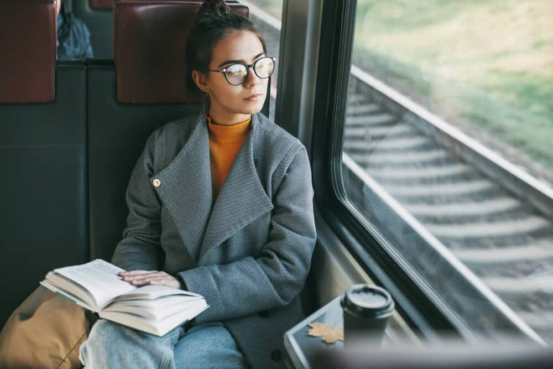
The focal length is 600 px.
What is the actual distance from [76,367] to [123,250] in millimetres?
386

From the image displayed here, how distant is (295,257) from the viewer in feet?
5.99

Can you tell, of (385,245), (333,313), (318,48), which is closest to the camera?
(333,313)

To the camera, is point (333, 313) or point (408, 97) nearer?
point (333, 313)

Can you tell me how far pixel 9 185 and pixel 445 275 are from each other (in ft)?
4.80

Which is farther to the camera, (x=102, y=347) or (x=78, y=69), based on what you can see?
(x=78, y=69)

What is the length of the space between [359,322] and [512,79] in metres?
0.71

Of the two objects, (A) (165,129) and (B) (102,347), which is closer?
(B) (102,347)

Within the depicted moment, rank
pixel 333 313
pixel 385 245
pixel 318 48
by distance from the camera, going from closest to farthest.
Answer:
pixel 333 313 → pixel 385 245 → pixel 318 48

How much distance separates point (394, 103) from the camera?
2.11m

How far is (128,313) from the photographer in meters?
1.50

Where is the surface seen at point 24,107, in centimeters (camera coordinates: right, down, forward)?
(-84, -26, 201)

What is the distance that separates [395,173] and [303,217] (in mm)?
440

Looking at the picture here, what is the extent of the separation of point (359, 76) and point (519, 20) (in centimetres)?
89

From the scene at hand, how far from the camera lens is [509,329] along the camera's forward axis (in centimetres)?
140

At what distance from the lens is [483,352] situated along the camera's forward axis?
1.90ft

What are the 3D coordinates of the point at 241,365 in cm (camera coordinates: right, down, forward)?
(-10, 53, 174)

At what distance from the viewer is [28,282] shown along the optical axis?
2.15 metres

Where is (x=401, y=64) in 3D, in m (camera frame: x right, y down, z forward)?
(0.42, -0.41, 2.04)

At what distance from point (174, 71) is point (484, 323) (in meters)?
1.27

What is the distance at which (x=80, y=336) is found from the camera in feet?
6.04

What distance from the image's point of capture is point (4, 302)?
7.09 ft

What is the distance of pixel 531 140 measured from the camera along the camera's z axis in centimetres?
136
